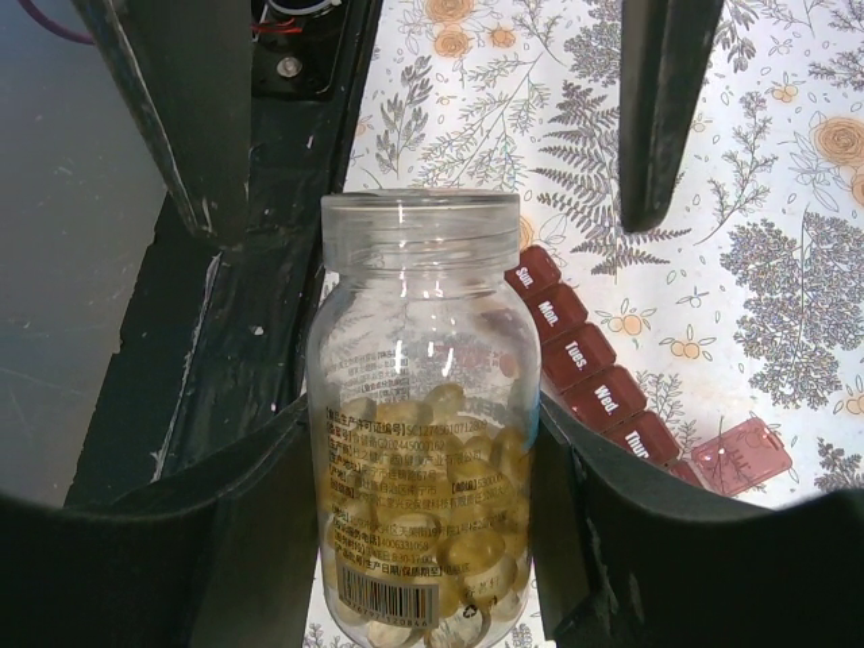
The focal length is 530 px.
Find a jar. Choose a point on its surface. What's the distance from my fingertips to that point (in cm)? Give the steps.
Where the fingertips would meet: at (427, 398), depth ≈ 14.9 cm
Jar: at (424, 354), depth ≈ 9.8 cm
Forward = object depth - fingertip depth = 9.8 - 14.9 = -5.1 cm
Right of the fingertips ≈ 0.0 cm
Down from the fingertips ≈ -1.5 cm
Straight-line distance = √(forward² + right² + down²) = √((-5.1)² + 0.0² + (-1.5)²) = 5.3 cm
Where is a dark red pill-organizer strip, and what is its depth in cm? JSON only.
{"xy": [598, 390], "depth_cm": 28.5}
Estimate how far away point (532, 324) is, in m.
0.12
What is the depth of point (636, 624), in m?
0.07
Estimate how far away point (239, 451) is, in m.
0.10
